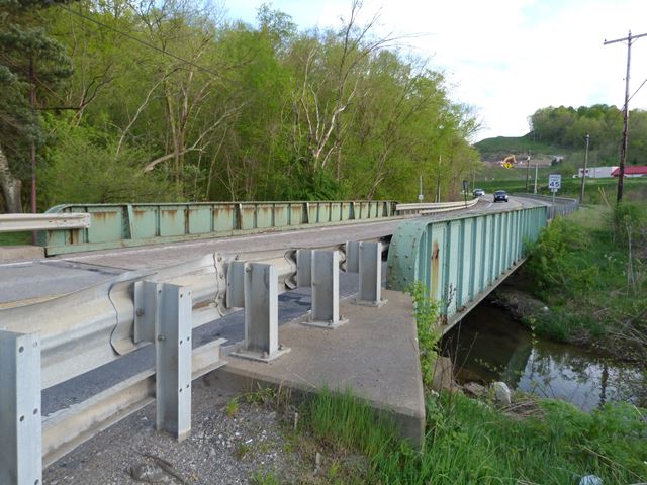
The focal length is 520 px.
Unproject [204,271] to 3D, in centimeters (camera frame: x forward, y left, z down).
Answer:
(336, 77, 19)

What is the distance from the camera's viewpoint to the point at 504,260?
15.0 m

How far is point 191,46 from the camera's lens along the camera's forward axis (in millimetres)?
23734

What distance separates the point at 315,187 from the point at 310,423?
84.0 feet

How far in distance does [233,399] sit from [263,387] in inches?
9.5

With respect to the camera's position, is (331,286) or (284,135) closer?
(331,286)

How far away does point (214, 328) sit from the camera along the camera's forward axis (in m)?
5.50

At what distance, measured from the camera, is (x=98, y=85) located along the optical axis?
22.8 metres

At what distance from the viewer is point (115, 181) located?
16.8m

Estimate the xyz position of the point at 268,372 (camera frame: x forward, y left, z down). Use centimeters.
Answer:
(353, 37, 88)

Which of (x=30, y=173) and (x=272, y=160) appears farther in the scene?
(x=272, y=160)

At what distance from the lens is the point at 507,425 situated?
4.34 m

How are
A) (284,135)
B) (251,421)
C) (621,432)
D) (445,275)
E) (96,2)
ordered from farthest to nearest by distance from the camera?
(284,135) → (96,2) → (445,275) → (621,432) → (251,421)

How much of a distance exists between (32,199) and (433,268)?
50.5 feet

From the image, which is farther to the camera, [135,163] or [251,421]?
[135,163]

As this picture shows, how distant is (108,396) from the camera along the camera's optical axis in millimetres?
2443

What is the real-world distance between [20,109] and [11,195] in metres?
3.31

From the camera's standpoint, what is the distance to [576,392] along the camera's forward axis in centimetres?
1110

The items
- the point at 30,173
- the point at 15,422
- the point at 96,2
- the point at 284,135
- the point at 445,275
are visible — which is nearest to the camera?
the point at 15,422

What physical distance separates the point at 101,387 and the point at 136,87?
23598 mm

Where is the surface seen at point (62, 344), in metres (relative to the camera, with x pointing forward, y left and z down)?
(2.25, 1.13, 0.44)

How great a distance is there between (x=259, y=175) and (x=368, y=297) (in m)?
26.1

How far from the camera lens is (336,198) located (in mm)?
28953
